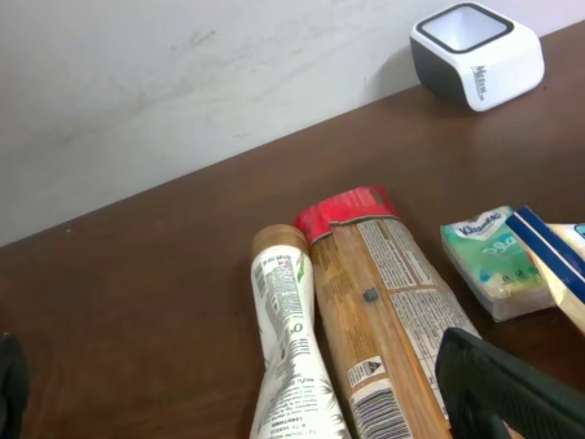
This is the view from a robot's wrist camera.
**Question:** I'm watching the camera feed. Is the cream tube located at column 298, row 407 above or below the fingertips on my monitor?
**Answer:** The cream tube located at column 298, row 407 appears below the fingertips in the photo.

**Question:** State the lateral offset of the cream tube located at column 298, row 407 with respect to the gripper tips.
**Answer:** It's 34 millimeters to the right.

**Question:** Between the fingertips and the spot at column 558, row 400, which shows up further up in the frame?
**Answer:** In the frame, the fingertips appear further up.

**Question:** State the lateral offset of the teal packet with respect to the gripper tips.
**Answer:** It's 164 millimeters to the right.

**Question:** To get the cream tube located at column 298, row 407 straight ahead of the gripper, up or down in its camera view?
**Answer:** Go down.

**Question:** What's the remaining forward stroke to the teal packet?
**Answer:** Approximately 162 millimeters.

